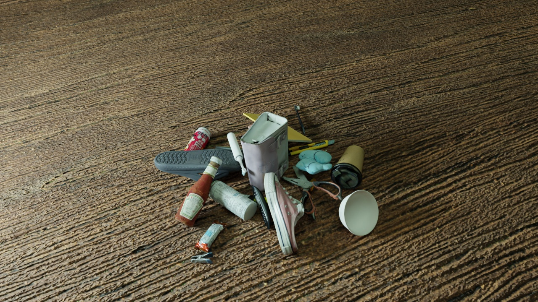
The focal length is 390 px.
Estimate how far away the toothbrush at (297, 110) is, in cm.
136.3
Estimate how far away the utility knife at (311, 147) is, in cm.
126.7
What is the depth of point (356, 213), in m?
0.994
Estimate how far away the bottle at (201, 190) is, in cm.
108.1
